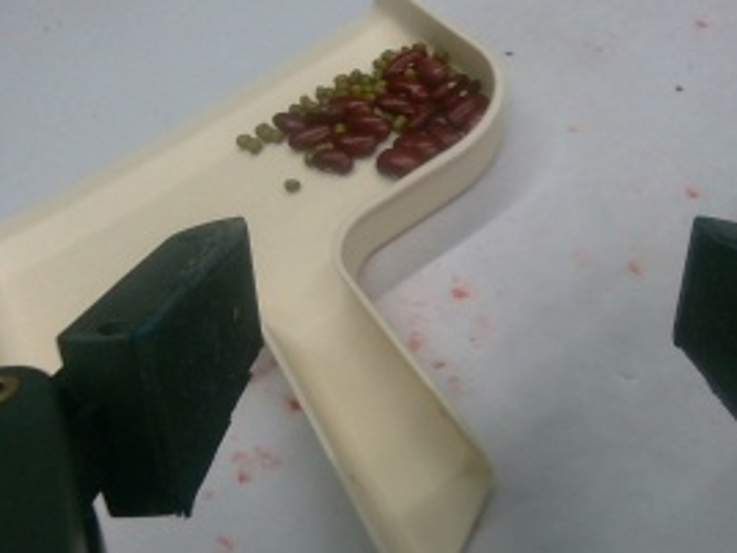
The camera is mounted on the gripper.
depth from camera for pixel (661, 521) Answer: about 11.6 cm
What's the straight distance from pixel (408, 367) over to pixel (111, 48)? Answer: about 21.6 cm
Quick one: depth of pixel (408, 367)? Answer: about 15.3 cm
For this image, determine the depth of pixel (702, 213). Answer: about 15.2 cm
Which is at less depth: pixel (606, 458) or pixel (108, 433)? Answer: pixel (108, 433)
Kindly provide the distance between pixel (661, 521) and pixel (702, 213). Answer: about 8.2 cm
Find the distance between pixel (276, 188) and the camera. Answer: about 20.1 cm
